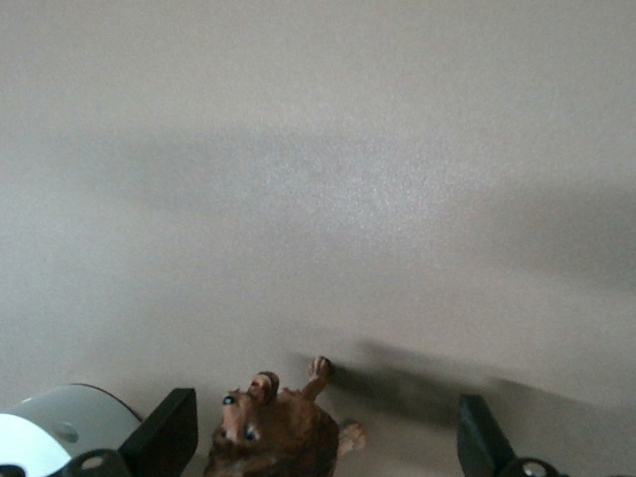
Query: Is the small brown lion statue at 278,459 positioned less than 0.096m from the arm's fingertips? Answer yes or no.
Result: Yes.
